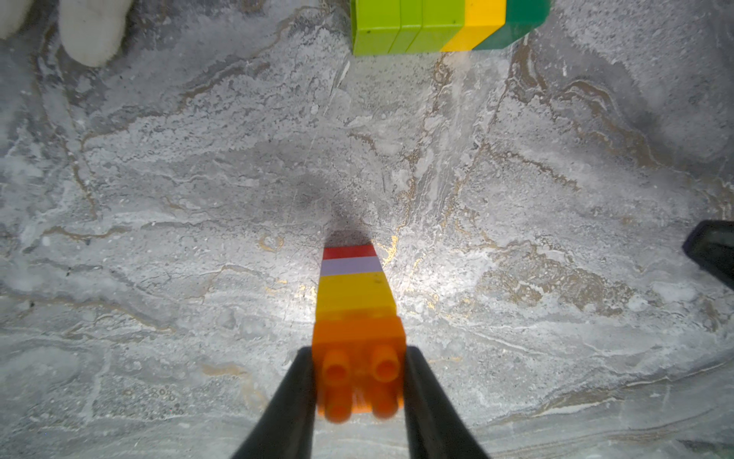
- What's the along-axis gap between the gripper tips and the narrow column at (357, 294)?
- Close to 19 millimetres.
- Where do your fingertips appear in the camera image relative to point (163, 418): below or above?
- In the camera image, the fingertips are above point (163, 418).
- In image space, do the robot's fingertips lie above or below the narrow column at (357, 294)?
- In the picture, the robot's fingertips are below the narrow column at (357, 294).
